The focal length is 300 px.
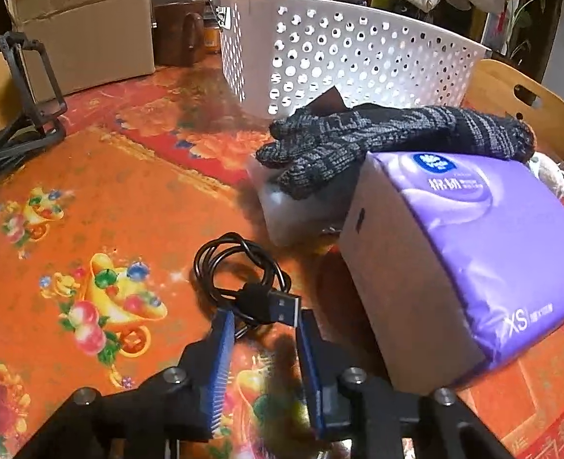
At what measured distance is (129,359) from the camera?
0.117 meters

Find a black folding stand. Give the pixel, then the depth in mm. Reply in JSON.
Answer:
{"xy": [22, 126], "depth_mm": 213}

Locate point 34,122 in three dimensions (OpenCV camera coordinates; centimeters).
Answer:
(-24.0, -10.8, 20.7)

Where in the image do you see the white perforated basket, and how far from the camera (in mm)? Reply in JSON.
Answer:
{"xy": [345, 62], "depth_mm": 234}

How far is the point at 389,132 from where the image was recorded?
0.125m

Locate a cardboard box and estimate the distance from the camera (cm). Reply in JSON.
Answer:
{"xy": [85, 33], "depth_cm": 28.8}

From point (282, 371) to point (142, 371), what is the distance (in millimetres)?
64

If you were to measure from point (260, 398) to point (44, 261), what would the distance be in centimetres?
15.4

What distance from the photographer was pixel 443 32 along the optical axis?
21.6 cm

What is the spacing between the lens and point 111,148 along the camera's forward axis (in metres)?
0.237

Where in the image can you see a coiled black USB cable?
[242,273]

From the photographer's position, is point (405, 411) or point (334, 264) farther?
point (334, 264)

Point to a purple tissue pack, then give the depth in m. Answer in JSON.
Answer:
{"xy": [482, 243], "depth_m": 0.083}

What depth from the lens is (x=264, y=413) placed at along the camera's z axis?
110 mm

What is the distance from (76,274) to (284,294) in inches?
4.78

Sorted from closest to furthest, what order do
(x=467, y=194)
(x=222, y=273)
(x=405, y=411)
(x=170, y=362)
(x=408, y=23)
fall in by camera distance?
1. (x=405, y=411)
2. (x=467, y=194)
3. (x=170, y=362)
4. (x=222, y=273)
5. (x=408, y=23)

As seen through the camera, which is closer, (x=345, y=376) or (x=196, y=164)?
(x=345, y=376)

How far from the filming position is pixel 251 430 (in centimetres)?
10.4

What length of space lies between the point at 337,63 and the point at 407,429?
26.4cm

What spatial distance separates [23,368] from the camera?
99 mm

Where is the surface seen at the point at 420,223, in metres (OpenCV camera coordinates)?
(0.045, -0.002, 0.092)

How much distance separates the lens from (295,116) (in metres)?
0.202
